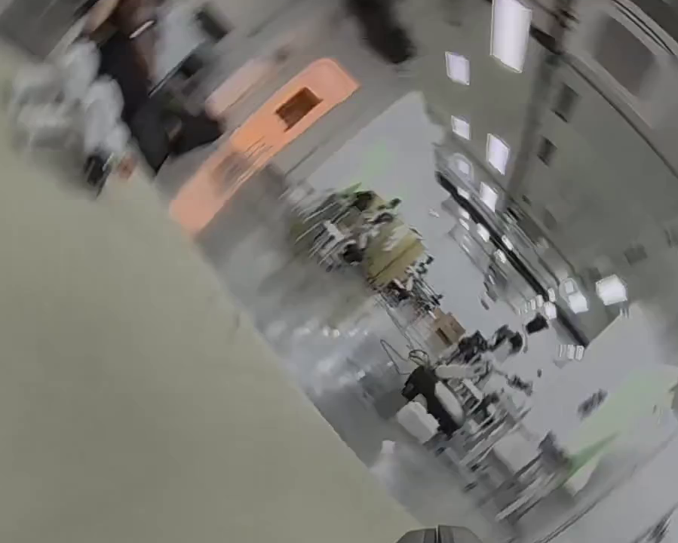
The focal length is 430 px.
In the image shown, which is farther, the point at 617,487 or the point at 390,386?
the point at 390,386

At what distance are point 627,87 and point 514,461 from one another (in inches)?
161.25

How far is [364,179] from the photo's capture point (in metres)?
6.931

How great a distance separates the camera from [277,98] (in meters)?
7.093

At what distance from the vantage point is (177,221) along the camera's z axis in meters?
1.051

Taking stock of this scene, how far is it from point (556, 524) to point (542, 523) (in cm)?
21.0

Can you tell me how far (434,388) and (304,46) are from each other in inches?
241.50

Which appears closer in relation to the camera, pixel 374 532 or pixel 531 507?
pixel 374 532

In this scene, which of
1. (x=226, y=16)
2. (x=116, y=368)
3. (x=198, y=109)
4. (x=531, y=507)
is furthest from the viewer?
(x=226, y=16)

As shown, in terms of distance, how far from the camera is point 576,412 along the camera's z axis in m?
4.974

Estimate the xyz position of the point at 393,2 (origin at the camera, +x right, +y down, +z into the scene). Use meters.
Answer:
(0.593, -4.277, 6.025)

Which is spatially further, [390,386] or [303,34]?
[303,34]

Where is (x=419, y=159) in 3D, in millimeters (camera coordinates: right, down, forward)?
(1257, -1866, 6890)

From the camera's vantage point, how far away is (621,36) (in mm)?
2524

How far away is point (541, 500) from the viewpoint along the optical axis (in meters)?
3.374

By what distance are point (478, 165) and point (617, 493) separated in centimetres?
575.6

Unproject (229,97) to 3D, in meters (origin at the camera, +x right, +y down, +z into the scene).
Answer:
(-1.982, -2.999, 7.086)

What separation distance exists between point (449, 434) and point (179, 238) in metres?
3.300

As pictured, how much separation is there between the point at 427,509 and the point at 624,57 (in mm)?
3663

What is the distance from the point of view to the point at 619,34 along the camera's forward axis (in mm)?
2533

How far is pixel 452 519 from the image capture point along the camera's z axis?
2.366 metres

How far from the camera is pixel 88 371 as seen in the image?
45.7 cm

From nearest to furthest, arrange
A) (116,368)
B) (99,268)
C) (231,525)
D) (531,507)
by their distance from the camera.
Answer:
(231,525) → (116,368) → (99,268) → (531,507)
